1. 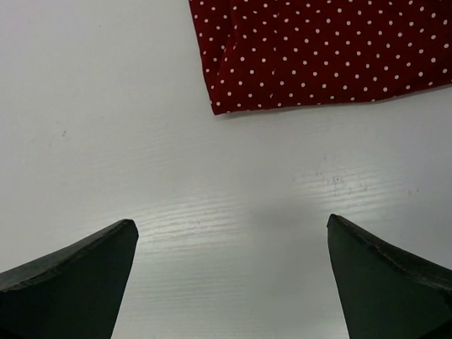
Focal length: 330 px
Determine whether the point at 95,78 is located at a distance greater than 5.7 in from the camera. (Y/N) Y
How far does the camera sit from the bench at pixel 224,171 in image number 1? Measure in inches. Roughly 11.5 in from the viewpoint.
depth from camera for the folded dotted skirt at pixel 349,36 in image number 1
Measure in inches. 10.4 in from the camera.
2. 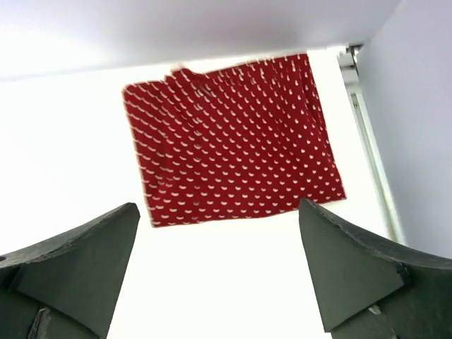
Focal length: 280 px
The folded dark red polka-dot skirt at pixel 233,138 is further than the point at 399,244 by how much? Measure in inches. 10.1 in more distance.
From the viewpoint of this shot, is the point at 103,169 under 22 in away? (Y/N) Y
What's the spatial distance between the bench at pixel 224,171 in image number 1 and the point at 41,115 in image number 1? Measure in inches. roughly 7.8 in
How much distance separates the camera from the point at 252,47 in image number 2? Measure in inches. 15.2 in.
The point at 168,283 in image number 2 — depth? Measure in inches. I'd estimate 12.8 in.
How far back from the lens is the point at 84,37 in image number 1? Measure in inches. Depth: 13.6 in.
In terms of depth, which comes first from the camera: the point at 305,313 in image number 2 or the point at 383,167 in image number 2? Closer: the point at 305,313 in image number 2
